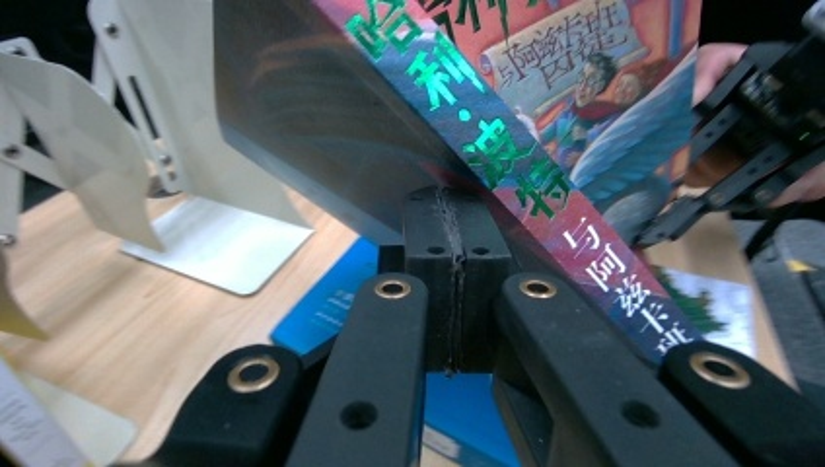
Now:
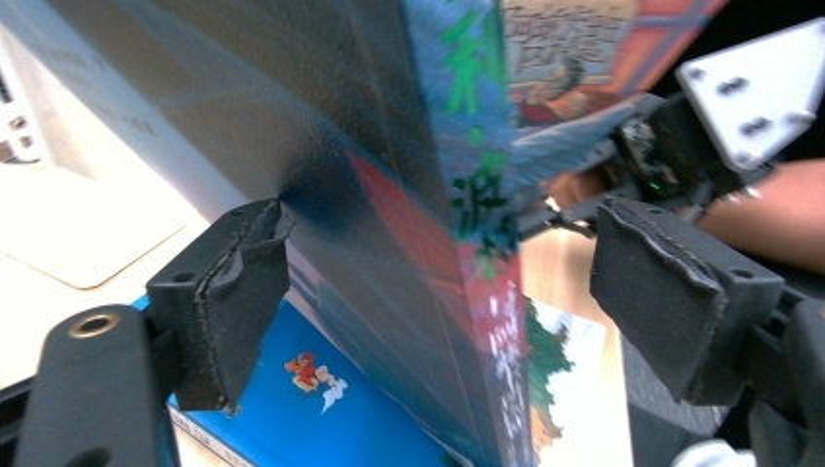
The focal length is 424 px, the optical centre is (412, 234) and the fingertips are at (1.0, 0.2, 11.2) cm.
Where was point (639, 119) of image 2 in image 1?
[757, 74]
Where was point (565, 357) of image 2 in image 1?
[713, 318]
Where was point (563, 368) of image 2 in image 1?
[714, 329]
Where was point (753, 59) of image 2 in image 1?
out of view
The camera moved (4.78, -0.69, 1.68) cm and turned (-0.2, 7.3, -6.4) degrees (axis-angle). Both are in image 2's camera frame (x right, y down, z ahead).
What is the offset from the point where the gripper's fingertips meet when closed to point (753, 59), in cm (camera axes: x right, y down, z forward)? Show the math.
Match in image 1: out of view, so can't triangulate
Depth ≈ 19.4 cm
Right of the camera ≈ 15.8 cm
Down from the camera ≈ -8.1 cm
Offset = (right, down, depth) − fingertips = (15.8, -8.1, 19.4) − (1.0, 0.2, 11.2) = (14.8, -8.3, 8.2) cm
Would closing now pinch that exact spot? no
